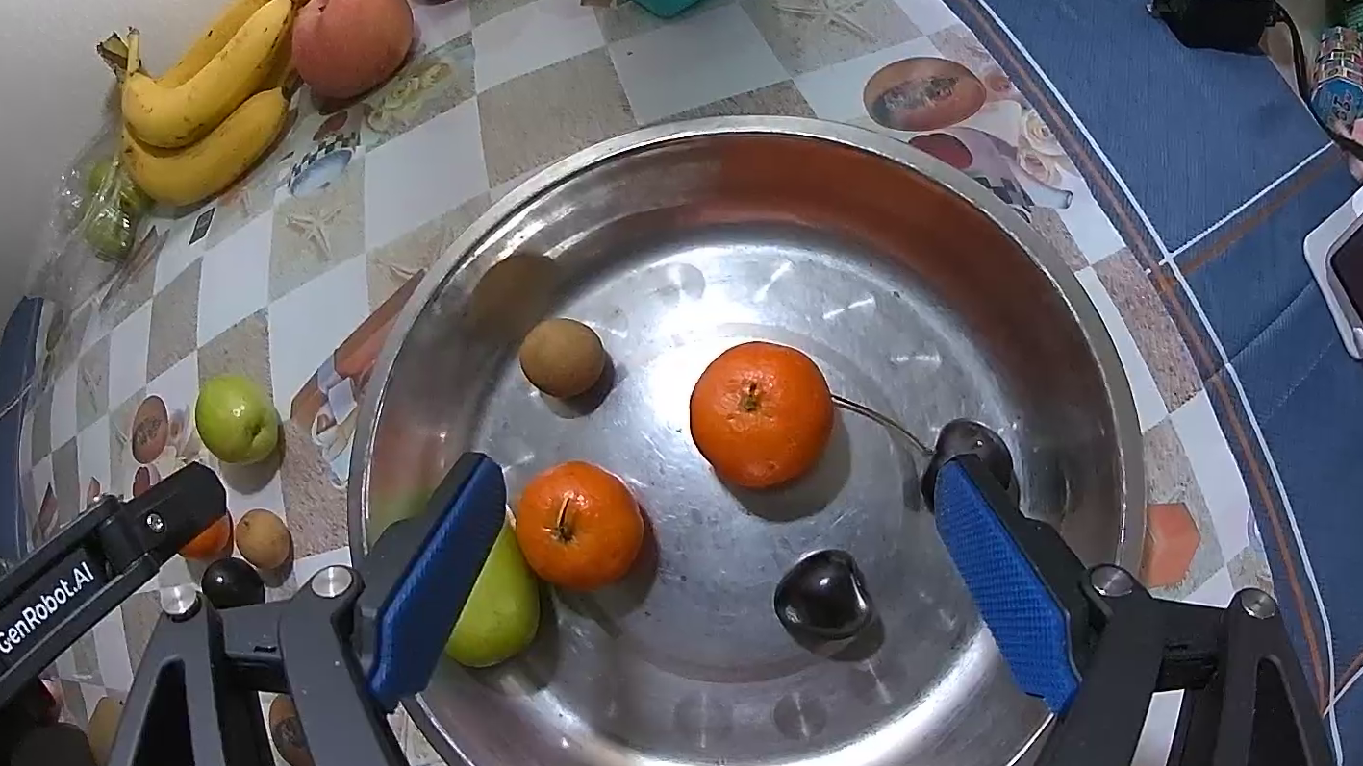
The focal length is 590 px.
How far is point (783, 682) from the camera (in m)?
0.149
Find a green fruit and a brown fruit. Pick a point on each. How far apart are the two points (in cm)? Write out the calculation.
Green fruit: at (493, 601), depth ≈ 14.1 cm
Brown fruit: at (563, 356), depth ≈ 17.6 cm
Difference across the image ≈ 6.8 cm
Depth difference = 17.6 - 14.1 = 3.5 cm
Straight-line distance = √(difference across the image² + depth difference²) = √(6.8² + 3.5²) = 7.6 cm
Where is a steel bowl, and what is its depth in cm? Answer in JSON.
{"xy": [719, 139], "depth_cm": 18.7}
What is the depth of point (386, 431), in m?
0.167
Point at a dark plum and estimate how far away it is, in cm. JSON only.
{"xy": [822, 601], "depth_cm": 13.9}
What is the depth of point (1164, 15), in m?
0.224
